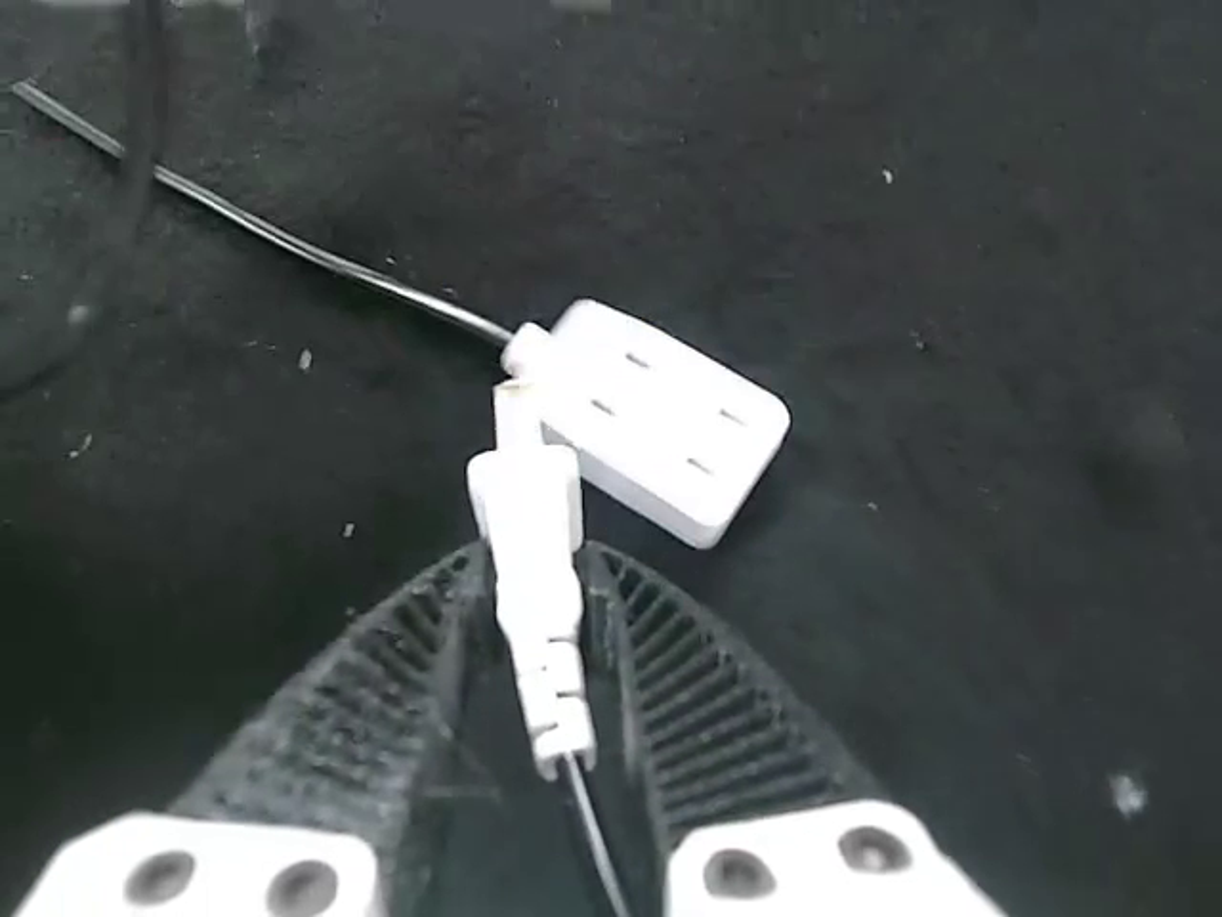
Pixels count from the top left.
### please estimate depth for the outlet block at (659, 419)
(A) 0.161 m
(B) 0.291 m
(A) 0.161 m

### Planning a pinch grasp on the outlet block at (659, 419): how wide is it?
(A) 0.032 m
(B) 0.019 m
(A) 0.032 m

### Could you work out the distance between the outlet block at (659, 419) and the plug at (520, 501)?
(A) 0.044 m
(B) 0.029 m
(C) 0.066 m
(A) 0.044 m

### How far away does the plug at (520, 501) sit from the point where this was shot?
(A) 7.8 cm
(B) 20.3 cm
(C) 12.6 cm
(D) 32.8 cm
(C) 12.6 cm

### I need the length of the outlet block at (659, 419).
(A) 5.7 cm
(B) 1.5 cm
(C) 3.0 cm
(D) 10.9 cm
(A) 5.7 cm

